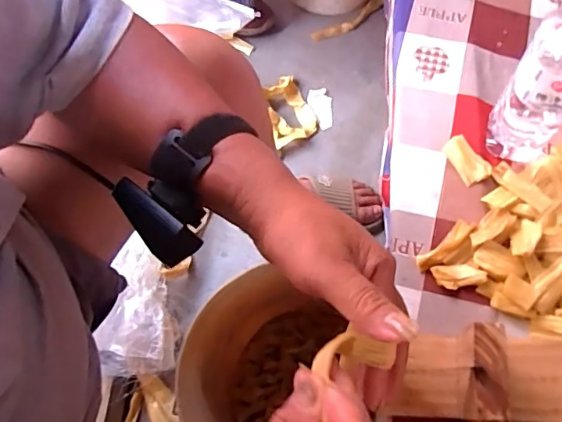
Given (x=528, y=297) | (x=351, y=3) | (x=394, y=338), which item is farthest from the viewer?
(x=351, y=3)

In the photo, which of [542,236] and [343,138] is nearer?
[542,236]

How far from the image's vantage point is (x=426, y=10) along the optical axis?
0.586m

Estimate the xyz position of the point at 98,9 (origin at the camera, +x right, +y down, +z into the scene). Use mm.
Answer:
(-124, -139, 355)

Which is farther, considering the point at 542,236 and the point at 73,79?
the point at 542,236

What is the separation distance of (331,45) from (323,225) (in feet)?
2.743

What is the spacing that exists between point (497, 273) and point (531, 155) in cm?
14.4

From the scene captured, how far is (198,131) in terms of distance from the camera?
1.112 feet

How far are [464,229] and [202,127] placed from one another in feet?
0.897

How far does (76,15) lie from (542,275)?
1.433 feet

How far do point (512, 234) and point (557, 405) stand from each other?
0.157 m

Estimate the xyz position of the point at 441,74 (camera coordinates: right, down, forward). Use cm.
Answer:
(18.7, -15.9, 54.4)

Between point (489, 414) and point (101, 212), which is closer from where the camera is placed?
point (489, 414)

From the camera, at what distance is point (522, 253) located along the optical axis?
431mm

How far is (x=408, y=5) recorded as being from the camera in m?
0.602

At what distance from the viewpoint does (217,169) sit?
12.91 inches

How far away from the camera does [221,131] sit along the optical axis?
0.341 metres

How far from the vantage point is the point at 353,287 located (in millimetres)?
275

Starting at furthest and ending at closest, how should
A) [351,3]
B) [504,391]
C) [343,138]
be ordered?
[351,3], [343,138], [504,391]

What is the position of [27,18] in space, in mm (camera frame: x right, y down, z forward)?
(-151, -117, 319)

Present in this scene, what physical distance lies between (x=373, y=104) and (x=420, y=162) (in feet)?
1.584

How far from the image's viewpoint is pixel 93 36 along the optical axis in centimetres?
35.1

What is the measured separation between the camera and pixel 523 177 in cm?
48.6
